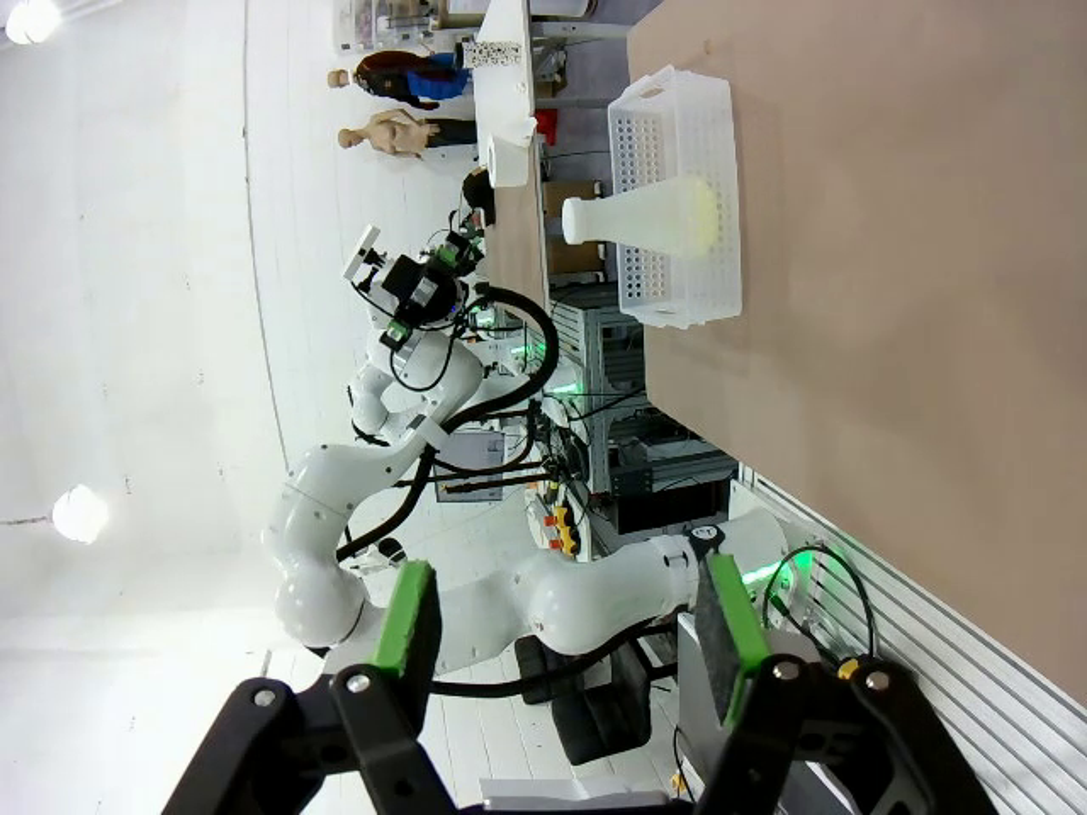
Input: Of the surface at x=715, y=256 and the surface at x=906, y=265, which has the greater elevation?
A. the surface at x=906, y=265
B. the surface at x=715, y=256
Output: B
